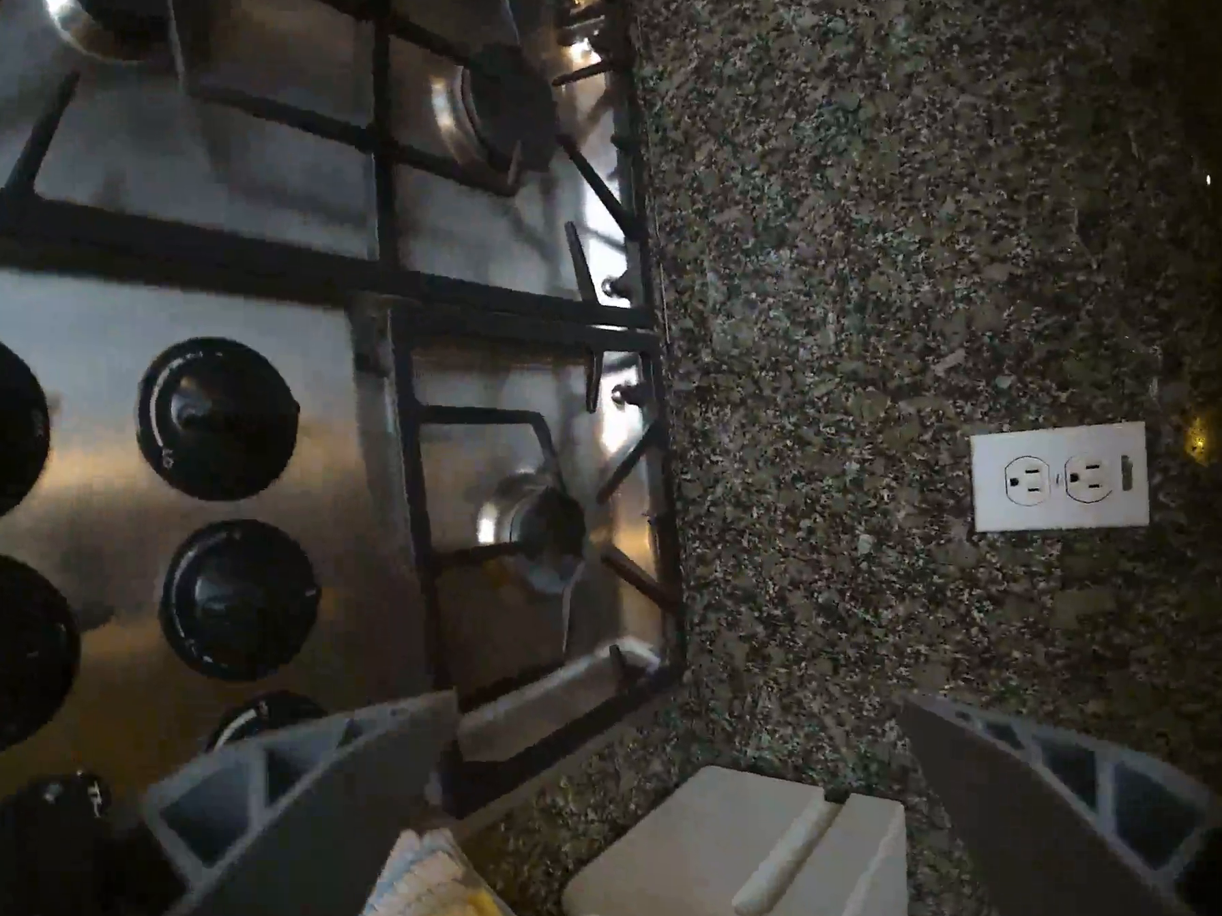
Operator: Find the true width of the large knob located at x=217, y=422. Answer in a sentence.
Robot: The large knob located at x=217, y=422 has a width of 64 mm.
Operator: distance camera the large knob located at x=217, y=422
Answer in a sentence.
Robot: In this image, the depth of the large knob located at x=217, y=422 is roughly 252 mm.
